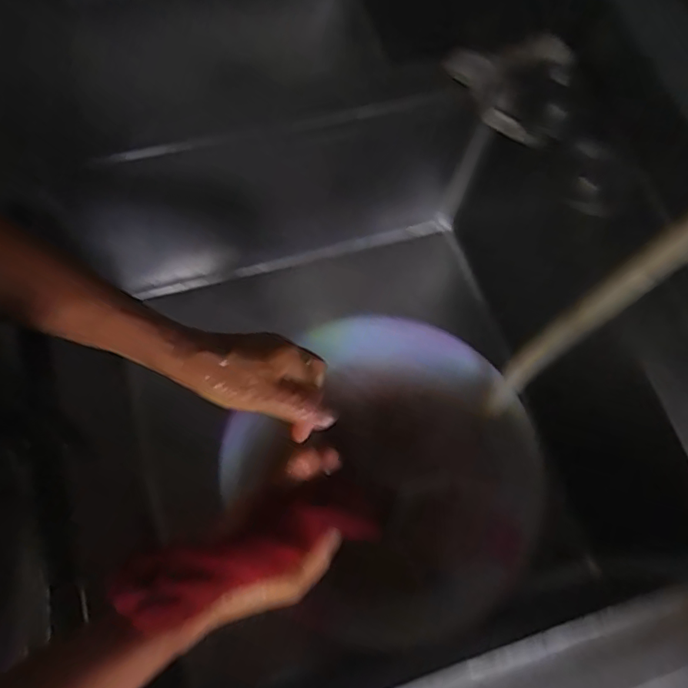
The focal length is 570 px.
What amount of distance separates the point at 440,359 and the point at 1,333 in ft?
1.42

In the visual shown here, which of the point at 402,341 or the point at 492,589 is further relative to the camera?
the point at 402,341

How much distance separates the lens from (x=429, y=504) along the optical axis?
647 millimetres

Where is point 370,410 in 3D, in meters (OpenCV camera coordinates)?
(0.032, 0.080, 0.687)

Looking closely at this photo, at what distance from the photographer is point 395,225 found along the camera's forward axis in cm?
80.1

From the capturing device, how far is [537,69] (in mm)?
634

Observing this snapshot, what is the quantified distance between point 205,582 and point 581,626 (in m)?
0.28

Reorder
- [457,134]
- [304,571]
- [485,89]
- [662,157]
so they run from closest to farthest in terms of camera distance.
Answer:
[304,571]
[662,157]
[485,89]
[457,134]

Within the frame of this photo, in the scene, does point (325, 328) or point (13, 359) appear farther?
point (325, 328)

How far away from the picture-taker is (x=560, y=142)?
580 mm

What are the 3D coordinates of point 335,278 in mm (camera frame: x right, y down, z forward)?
(-11, -92, 808)

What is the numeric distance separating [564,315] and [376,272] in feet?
1.08

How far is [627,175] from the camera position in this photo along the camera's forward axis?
1.825 ft

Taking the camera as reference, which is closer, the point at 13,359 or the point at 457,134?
the point at 13,359

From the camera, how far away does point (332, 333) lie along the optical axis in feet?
2.26

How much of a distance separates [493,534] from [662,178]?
39.2 cm

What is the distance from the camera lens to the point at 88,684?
318 millimetres

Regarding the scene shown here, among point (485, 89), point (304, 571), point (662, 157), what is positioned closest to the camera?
point (304, 571)

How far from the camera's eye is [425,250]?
0.79 meters

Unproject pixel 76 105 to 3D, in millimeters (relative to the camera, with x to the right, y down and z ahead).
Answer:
(-387, -344, 823)

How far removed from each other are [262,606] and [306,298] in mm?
481

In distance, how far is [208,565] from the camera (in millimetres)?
361

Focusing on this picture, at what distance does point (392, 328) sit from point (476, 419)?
14.1 centimetres
